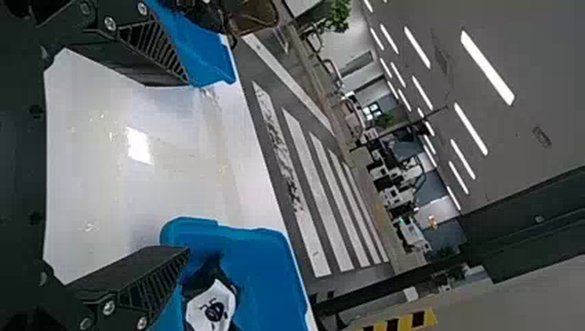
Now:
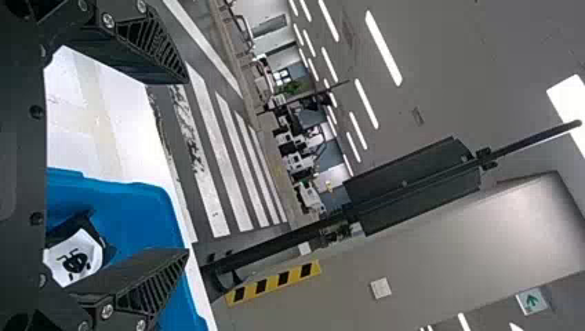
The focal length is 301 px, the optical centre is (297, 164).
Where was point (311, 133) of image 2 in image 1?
[407, 165]
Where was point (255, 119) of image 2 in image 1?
[349, 155]
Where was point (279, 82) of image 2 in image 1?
[369, 116]
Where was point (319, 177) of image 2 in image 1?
[420, 211]
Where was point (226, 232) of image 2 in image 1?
[327, 272]
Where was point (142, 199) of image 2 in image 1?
[265, 245]
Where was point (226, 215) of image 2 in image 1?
[327, 254]
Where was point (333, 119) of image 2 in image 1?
[431, 148]
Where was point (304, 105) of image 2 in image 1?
[398, 137]
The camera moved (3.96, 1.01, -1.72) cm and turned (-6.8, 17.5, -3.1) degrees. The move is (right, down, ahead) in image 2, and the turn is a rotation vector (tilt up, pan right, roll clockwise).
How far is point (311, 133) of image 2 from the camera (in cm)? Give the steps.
Match in image 1: (407, 165)
Lens distortion: small
Corrected for the turn = (407, 165) rotated by (6.8, -17.5, 3.1) degrees = (312, 133)
Shift in x = 312 - 311 = 1 px, too small to triangulate
Depth: about 793.3 cm
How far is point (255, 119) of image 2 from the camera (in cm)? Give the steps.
Match in image 1: (349, 155)
Lens distortion: small
Corrected for the turn = (349, 155) rotated by (6.8, -17.5, 3.1) degrees = (258, 119)
Shift in x = 258 - 255 = 3 px, too small to triangulate
Depth: about 715.0 cm
